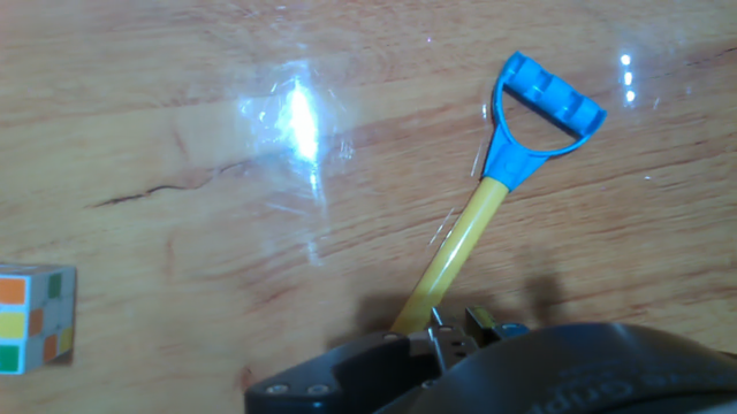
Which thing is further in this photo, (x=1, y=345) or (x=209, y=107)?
(x=209, y=107)

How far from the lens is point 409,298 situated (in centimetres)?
35.6

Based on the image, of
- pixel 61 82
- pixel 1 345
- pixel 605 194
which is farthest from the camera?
pixel 605 194

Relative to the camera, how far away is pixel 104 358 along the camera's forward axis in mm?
348

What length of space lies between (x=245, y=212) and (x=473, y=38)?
20.1 centimetres

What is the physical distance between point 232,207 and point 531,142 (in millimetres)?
216

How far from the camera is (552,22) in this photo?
374 millimetres

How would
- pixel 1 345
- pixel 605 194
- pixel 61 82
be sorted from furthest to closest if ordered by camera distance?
pixel 605 194 > pixel 61 82 > pixel 1 345

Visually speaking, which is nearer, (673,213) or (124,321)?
(124,321)

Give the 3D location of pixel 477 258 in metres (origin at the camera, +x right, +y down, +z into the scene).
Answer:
(0.073, 0.035, 0.372)

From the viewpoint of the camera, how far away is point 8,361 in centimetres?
28.7

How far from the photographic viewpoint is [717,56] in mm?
386

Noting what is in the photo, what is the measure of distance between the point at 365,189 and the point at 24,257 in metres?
0.228

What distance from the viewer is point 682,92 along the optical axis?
0.384 metres

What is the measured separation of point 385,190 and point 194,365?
176 mm

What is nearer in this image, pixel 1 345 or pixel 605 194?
pixel 1 345

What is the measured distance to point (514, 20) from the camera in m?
0.371

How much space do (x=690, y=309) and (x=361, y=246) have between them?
24.9cm

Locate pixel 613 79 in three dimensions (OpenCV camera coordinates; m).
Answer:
(0.172, -0.094, 0.378)

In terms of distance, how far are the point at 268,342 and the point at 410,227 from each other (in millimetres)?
126

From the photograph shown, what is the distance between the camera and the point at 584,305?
380 millimetres

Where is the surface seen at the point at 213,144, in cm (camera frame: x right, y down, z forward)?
(-11.0, -4.4, 35.3)

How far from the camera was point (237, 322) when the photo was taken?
0.357 m
